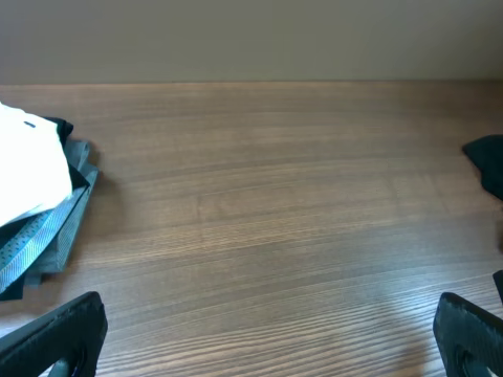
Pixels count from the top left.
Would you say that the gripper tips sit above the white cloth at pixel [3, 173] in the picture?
no
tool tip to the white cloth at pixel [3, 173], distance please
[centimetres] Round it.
42
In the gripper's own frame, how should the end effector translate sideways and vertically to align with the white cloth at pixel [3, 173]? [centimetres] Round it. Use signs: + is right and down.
[-31, 8]
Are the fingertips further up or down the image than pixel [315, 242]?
down
